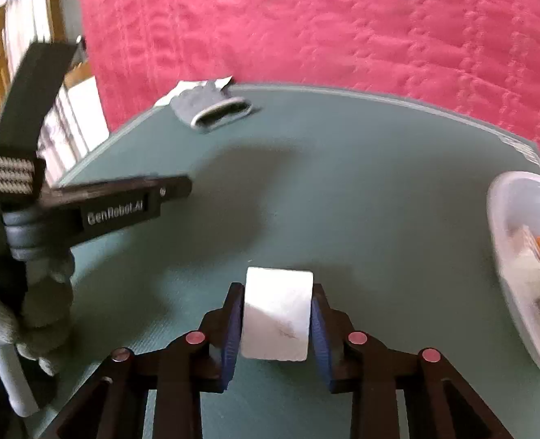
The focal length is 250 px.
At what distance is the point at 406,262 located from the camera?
0.145 meters

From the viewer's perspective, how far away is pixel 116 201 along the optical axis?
97mm

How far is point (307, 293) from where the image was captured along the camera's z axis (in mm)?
105

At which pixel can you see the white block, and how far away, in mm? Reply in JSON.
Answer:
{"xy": [277, 313], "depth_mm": 103}

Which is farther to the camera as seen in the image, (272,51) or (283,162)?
(272,51)

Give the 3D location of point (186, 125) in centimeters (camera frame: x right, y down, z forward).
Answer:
(-12.2, -13.7, 33.5)

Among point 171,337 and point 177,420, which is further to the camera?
point 171,337

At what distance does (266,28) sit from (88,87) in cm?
139.3

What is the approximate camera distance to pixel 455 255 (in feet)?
0.464

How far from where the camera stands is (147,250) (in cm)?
17.7

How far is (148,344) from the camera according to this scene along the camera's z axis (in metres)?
0.124

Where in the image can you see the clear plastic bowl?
[518, 202]

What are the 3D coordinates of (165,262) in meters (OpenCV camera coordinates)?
(-0.075, 0.030, 0.167)

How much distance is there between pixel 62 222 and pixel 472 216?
10.60 inches

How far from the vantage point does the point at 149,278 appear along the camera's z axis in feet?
0.517

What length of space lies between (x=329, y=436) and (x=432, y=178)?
0.734 feet

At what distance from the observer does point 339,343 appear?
0.074 meters

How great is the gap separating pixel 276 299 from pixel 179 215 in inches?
5.07

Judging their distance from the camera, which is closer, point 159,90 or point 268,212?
point 268,212
